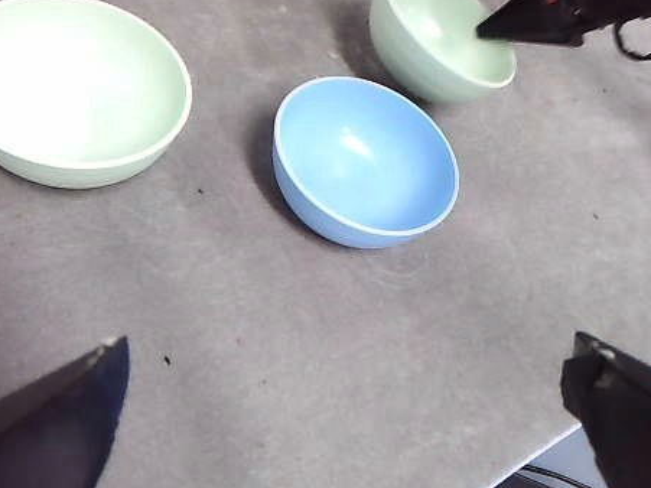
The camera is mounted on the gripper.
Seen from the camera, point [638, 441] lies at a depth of 10.6cm.
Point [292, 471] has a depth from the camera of 37.3cm.
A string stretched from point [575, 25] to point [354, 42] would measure 19.2cm.
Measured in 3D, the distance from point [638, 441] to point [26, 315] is 33.9cm.
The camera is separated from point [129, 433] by 35.5cm.
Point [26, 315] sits 36.9cm from the camera.
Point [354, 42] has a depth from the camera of 59.1cm.
